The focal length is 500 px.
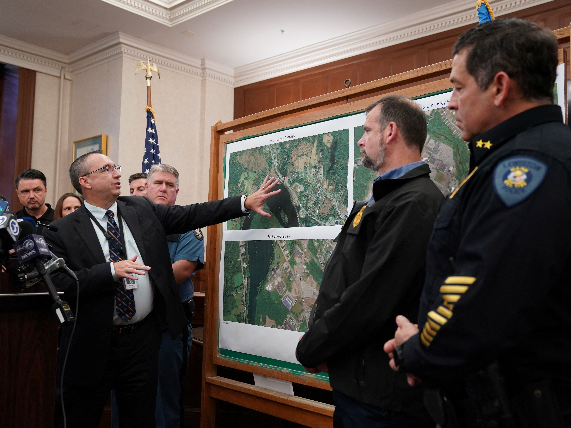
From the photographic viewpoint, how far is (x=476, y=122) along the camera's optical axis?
1.04 meters

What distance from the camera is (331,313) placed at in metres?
1.41

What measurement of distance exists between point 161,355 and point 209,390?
33cm

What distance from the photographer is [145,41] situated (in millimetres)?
5989

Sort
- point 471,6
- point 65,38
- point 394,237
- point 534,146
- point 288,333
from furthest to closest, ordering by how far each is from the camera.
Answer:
point 65,38 → point 471,6 → point 288,333 → point 394,237 → point 534,146

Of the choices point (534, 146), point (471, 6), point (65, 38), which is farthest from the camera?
point (65, 38)

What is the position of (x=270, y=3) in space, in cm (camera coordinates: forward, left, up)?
(500, 15, 210)

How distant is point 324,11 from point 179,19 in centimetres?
158

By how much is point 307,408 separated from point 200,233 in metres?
1.25

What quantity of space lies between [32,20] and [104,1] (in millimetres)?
1025

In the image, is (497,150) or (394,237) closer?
(497,150)

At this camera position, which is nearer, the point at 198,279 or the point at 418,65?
the point at 418,65

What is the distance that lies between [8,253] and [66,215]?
55.6 inches

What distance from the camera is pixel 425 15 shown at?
4.93 metres

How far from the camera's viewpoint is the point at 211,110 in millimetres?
6535

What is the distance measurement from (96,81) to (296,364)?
5.05m

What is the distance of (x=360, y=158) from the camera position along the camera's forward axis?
218 centimetres

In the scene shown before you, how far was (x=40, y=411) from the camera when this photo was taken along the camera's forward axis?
5.04 feet

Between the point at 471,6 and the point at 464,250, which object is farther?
the point at 471,6

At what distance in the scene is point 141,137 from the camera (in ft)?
19.8

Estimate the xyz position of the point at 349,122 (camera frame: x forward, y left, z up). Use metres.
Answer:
(2.25, -0.29, 0.41)

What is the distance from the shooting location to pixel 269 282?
2.51 meters

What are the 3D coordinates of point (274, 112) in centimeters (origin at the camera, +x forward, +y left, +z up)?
(260, 6, 52)
